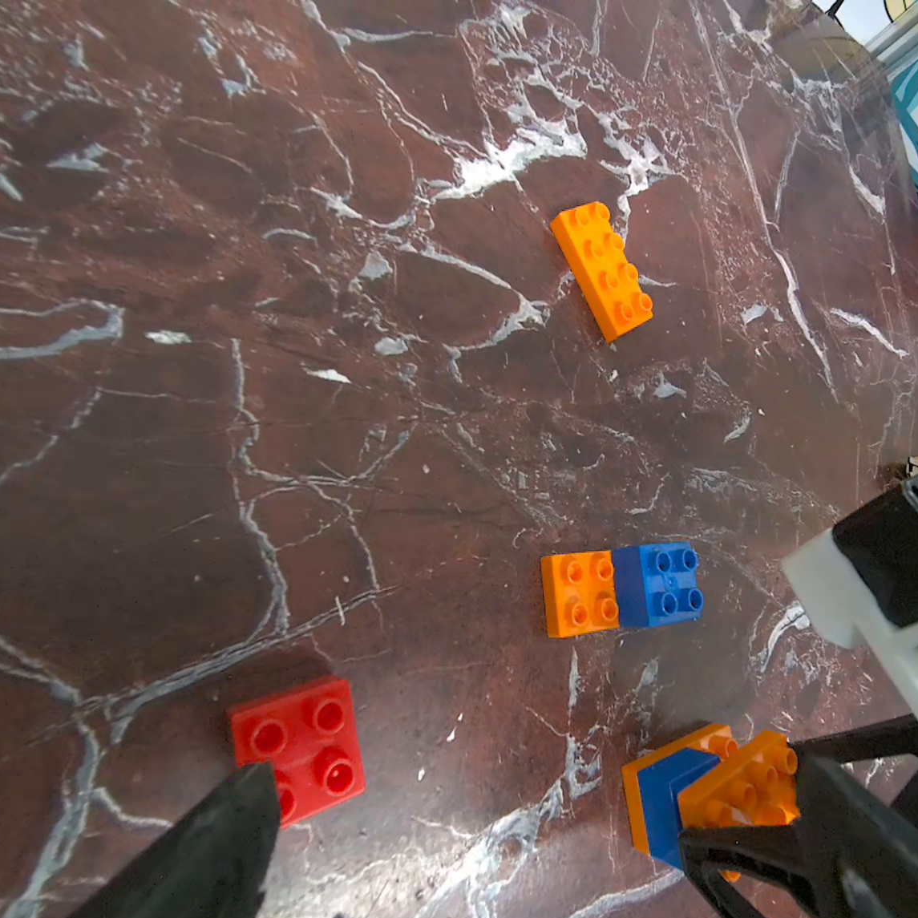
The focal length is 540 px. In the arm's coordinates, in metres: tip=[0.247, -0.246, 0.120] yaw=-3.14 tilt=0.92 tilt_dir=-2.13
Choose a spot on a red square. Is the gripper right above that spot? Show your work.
Red square: pixel (302, 741)
Where the gripper would land: (349, 716)
Offset right in the image ≈ -0.019 m
Offset up in the image ≈ -0.003 m
Image right, in the arm's axes = (cos(yaw), sin(yaw)) = (cos(-3.14), sin(-3.14)) = (-1.000, -0.002)
Image up, in the arm's axes = (-sin(yaw), cos(yaw)) = (0.002, -1.000)
Move = offset right × image right + offset up × image up = -0.019 × (-1.000, -0.002) + (-0.003) × (0.002, -1.000) = (0.019, 0.003) m
New position = tip + move = (0.247, -0.246) + (0.019, 0.003) = (0.266, -0.243) m
Distance to move = √(0.019² + 0.003²) = 0.019 m
Lined up (within 0.02 m)? 0.019 < 0.02, so yes
